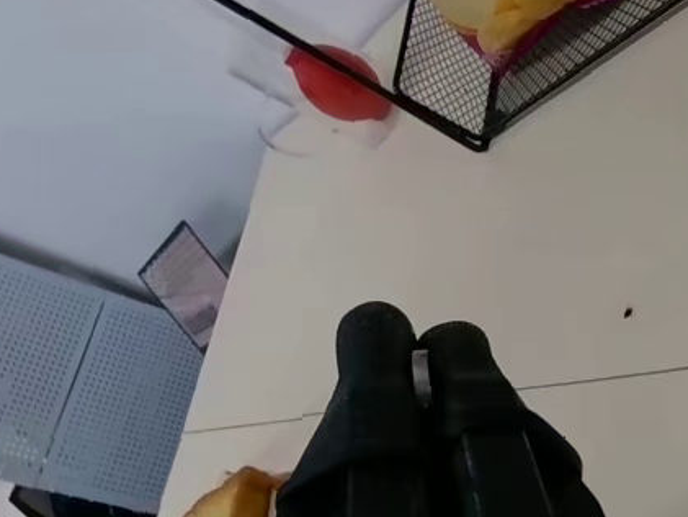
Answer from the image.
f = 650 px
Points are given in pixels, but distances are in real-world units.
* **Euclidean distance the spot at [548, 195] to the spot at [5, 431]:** 1481 mm
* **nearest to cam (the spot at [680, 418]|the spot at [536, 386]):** the spot at [680, 418]
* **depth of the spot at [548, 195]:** 309 mm
